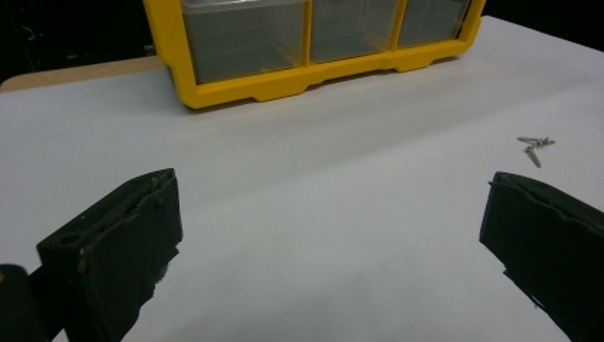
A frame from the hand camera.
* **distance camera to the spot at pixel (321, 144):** 276 mm
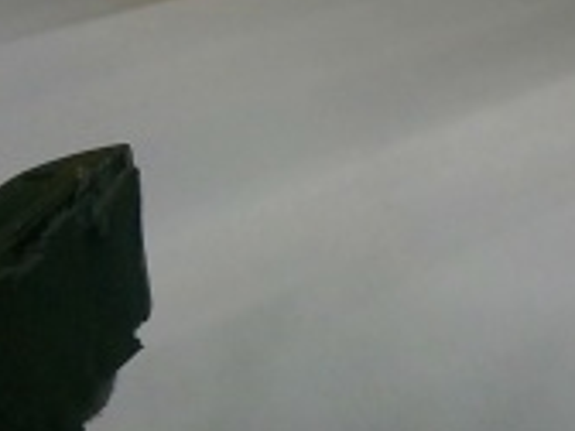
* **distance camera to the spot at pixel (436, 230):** 192 mm
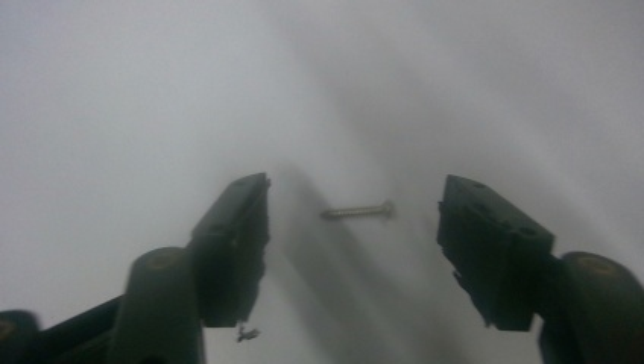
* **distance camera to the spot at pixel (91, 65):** 135 mm
